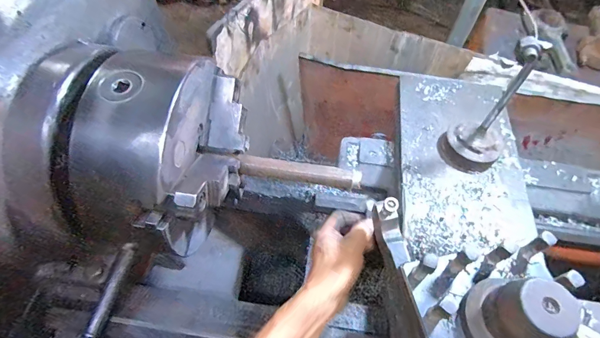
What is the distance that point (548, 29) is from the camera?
1226 millimetres

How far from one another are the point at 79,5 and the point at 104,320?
40.8 centimetres

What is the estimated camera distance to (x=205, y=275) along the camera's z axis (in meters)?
0.71

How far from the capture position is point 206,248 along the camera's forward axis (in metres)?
0.72

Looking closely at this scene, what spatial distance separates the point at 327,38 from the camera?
1.19 m

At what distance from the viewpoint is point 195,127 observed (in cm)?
36.8

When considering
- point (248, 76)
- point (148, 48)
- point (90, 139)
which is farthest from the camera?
point (248, 76)

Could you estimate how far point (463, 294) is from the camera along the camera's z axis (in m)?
0.30

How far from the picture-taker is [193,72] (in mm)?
341

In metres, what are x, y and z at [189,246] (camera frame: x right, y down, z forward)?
(-0.127, 0.089, 0.405)

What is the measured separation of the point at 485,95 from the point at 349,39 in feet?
2.00

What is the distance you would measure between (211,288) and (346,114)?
2.474 ft

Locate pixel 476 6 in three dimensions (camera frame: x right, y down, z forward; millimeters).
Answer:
(554, -510, 1119)

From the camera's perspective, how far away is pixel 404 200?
530 mm

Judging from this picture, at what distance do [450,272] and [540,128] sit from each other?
985mm

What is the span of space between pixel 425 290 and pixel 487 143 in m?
0.34

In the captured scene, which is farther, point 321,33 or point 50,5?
point 321,33

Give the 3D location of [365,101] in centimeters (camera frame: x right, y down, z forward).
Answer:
(21.2, -21.6, 114.3)

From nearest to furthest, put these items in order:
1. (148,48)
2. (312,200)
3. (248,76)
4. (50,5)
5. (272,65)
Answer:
(50,5)
(148,48)
(312,200)
(248,76)
(272,65)

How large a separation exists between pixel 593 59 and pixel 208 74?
134.0 cm

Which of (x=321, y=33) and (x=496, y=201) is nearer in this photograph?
(x=496, y=201)

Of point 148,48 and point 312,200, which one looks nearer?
point 148,48

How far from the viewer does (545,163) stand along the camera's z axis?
624mm
